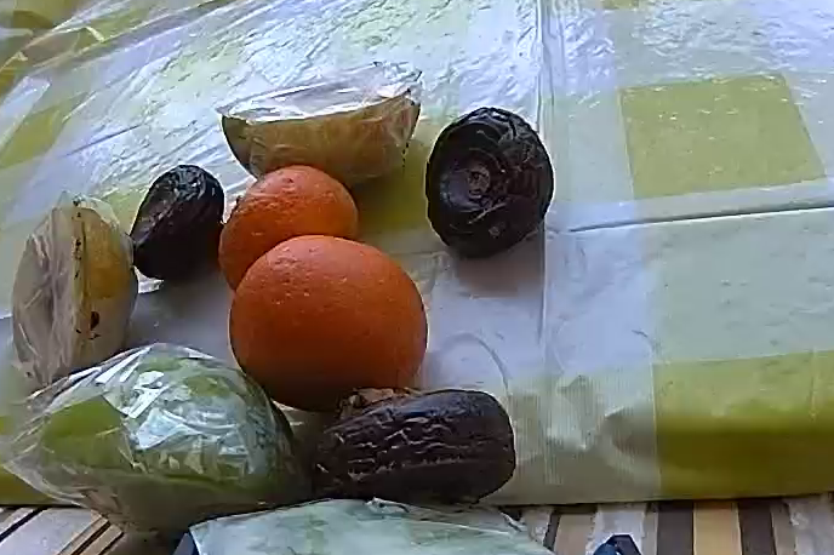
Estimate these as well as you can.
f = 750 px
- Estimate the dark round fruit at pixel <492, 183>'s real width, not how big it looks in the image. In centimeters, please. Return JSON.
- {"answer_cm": 3.5}
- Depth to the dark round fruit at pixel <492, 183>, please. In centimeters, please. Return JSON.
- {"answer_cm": 18.9}
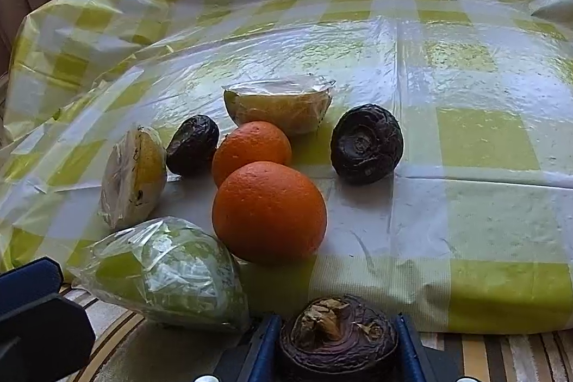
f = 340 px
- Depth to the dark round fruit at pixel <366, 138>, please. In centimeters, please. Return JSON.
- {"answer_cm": 15.3}
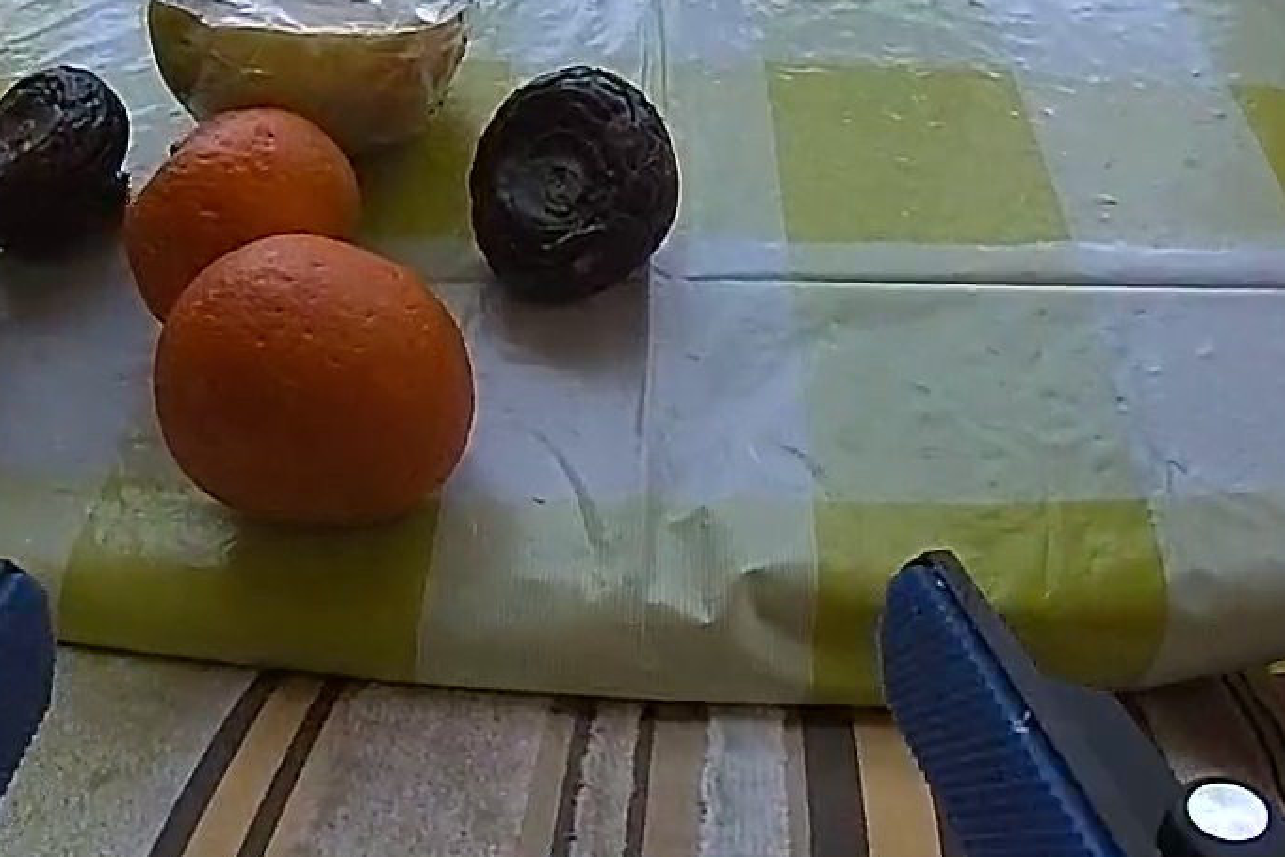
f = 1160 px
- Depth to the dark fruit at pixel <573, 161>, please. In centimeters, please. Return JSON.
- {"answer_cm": 19.5}
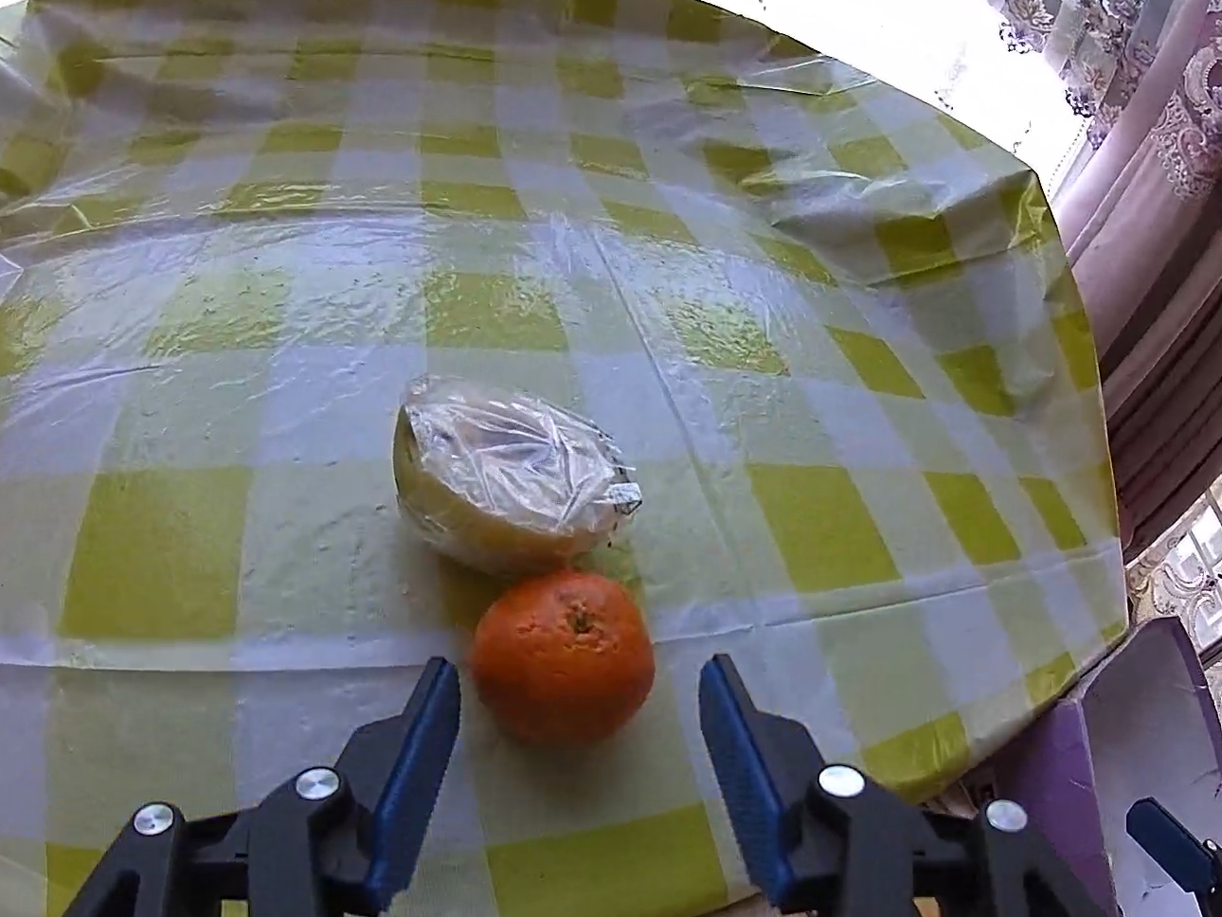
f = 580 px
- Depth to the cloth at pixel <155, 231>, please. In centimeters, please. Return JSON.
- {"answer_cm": 21.0}
